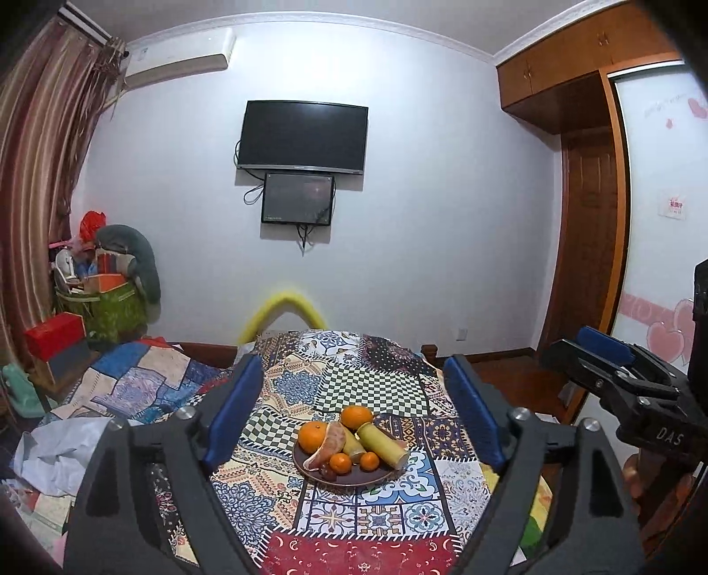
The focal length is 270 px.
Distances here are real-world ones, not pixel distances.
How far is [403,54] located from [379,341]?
1848 mm

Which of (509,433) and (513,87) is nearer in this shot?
(509,433)

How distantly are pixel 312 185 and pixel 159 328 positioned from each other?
1.389 m

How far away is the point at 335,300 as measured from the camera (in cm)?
167.1

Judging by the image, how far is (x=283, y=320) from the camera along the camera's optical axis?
5.339ft

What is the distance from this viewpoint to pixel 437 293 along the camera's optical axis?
178.4 centimetres

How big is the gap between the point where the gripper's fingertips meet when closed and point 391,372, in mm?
666

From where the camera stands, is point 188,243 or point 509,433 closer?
point 509,433

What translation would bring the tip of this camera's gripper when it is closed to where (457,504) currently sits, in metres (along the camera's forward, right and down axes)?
(0.167, 0.159, 0.305)

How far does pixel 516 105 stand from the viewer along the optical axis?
4.545 ft

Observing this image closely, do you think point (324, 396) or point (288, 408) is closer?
point (288, 408)

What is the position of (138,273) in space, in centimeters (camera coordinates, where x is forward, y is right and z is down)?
(126.1, -130.8, -7.1)

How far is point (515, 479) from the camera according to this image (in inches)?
1.73

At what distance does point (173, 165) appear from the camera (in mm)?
1292

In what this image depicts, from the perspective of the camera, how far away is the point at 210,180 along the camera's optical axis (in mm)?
1366

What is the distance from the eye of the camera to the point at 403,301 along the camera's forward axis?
1753 mm

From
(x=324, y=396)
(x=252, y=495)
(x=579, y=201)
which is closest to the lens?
(x=252, y=495)

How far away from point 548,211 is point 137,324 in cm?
314.7

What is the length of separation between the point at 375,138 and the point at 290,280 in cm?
99.9

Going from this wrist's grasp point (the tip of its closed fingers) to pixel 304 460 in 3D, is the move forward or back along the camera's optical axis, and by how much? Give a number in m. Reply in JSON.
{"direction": "forward", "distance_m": 0.262}

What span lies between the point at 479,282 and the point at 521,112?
1395 mm

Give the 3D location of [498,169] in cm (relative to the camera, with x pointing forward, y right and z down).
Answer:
(164.7, 103.6, -83.7)

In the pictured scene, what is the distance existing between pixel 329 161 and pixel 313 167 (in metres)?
0.093

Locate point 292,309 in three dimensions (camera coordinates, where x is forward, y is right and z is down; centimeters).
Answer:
(162.2, -37.7, 14.9)

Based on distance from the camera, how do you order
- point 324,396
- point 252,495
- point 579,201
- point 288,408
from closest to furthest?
point 252,495 < point 288,408 < point 324,396 < point 579,201

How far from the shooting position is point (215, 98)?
1240 millimetres

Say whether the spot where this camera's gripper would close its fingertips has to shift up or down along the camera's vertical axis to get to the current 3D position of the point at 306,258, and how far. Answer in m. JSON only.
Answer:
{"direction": "up", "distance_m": 0.192}
